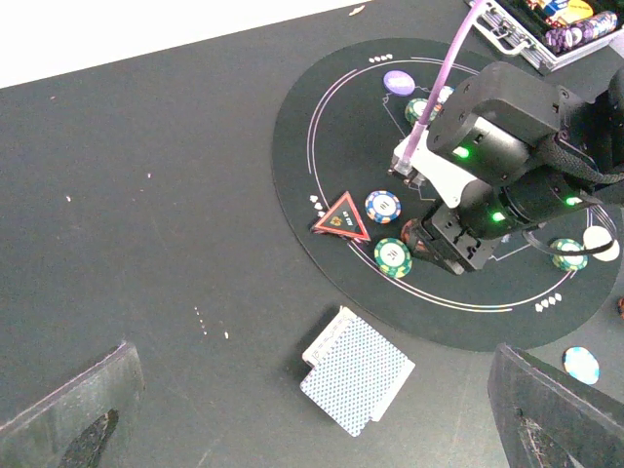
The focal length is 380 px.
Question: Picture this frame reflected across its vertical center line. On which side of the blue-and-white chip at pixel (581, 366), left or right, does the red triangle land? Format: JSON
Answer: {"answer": "right"}

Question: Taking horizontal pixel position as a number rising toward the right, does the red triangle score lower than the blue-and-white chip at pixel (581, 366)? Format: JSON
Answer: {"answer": "yes"}

